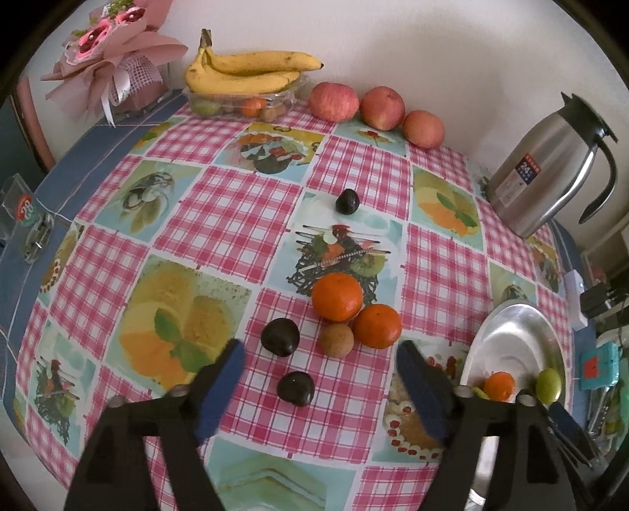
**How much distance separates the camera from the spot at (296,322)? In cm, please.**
19.3 cm.

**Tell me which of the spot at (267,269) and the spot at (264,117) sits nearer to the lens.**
The spot at (267,269).

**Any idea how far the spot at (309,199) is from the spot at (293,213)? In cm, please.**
2.7 cm.

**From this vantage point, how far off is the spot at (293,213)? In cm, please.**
23.9 cm.

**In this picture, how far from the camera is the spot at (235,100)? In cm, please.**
27.3 cm.

